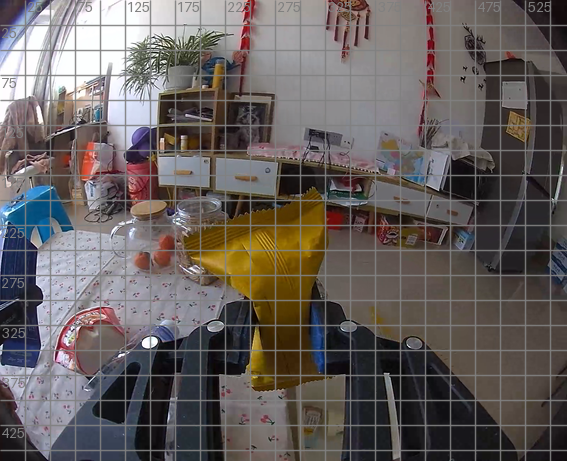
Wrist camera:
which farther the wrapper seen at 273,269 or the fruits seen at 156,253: the fruits
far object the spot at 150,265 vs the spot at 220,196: the spot at 220,196
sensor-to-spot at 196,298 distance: 36.8 cm
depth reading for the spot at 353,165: 120.0 cm
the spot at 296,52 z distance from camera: 109.3 cm
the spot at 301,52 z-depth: 109.1 cm
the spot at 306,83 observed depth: 120.1 cm
